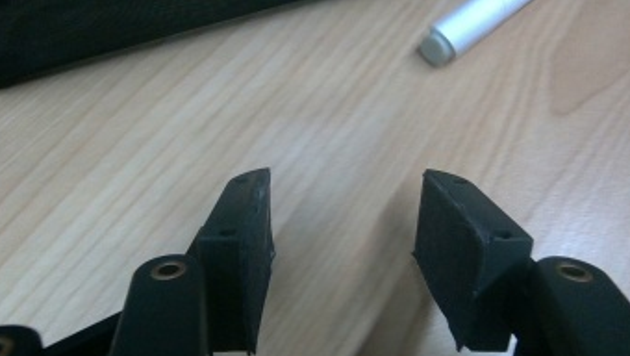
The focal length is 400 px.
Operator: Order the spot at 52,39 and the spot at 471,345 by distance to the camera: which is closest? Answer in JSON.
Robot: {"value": "spot at 471,345"}
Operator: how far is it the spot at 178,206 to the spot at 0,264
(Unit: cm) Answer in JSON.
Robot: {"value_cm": 5.2}
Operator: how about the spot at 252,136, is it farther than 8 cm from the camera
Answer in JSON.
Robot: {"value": true}
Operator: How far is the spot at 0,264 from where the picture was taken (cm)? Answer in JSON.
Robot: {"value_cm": 11.0}
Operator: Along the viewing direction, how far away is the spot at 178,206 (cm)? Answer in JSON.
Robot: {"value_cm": 11.7}
